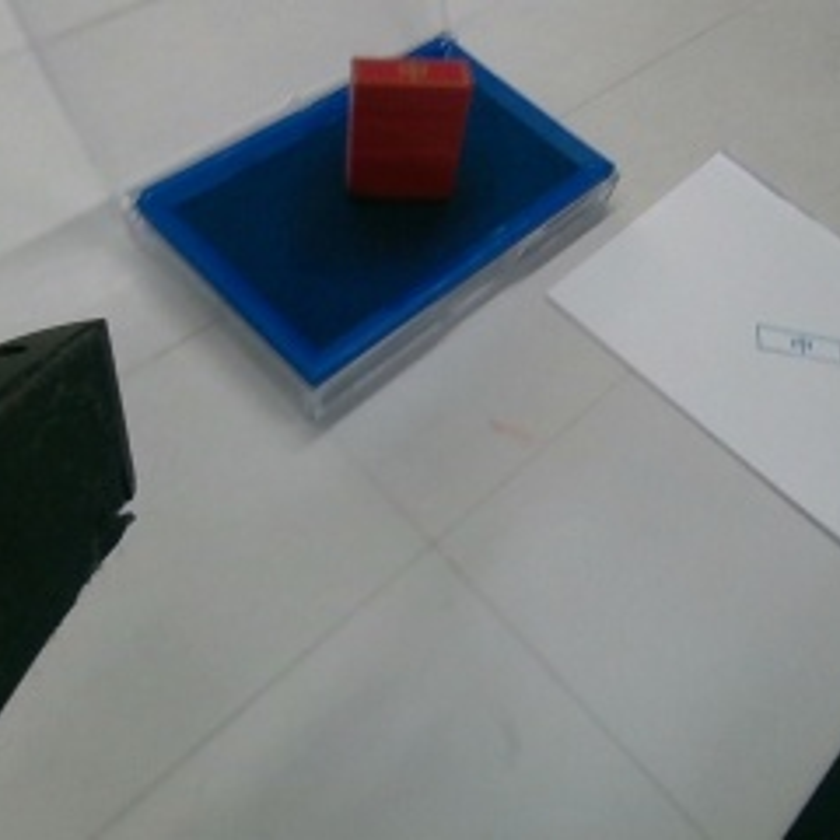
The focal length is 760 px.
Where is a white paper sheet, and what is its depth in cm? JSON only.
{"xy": [743, 306], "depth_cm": 25.6}
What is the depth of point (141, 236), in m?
0.226
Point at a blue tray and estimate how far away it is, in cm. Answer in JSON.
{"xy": [330, 264], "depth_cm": 22.2}
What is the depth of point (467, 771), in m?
0.174
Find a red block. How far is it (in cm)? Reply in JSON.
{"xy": [407, 92], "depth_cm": 20.6}
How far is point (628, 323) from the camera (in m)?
0.245
